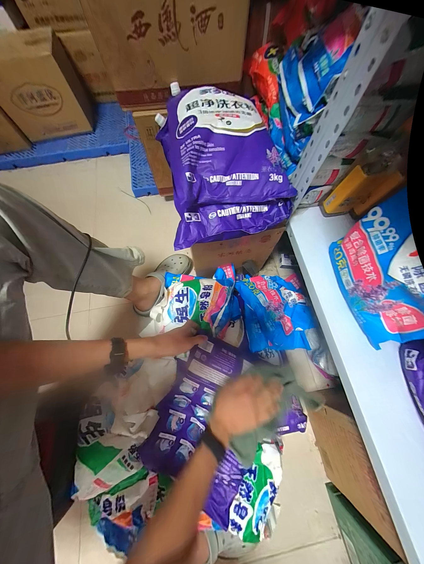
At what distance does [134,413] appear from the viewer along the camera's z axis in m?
0.49

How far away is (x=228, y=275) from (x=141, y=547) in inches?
24.03

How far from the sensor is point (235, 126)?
42.6cm

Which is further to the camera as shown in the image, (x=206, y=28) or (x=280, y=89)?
(x=206, y=28)

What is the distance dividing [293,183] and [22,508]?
2.582 feet

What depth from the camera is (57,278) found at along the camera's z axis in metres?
0.37

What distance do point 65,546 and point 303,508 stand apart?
661mm

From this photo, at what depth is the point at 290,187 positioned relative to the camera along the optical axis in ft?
1.47

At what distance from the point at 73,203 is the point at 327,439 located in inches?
60.61

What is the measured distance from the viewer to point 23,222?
294mm

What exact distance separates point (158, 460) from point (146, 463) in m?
0.03

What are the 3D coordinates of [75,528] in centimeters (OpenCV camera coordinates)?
(-37.9, 68.8, 51.5)

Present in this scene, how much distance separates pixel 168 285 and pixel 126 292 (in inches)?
5.99

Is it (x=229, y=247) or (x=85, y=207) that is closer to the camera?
(x=229, y=247)

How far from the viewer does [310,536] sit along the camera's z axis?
0.52 meters

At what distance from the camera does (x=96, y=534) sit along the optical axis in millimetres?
509

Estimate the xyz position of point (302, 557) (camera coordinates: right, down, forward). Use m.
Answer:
(0.249, 0.762, 0.511)

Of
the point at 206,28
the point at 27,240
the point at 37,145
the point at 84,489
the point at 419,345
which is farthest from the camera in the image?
the point at 37,145

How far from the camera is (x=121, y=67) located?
0.56 metres

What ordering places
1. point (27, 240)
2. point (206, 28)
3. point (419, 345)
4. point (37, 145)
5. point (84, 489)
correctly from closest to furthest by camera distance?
point (27, 240), point (419, 345), point (84, 489), point (206, 28), point (37, 145)

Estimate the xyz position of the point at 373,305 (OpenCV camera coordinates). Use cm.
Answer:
(32.2, 4.6, 37.0)

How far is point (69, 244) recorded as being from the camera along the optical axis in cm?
37.1

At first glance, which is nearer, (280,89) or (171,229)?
(280,89)
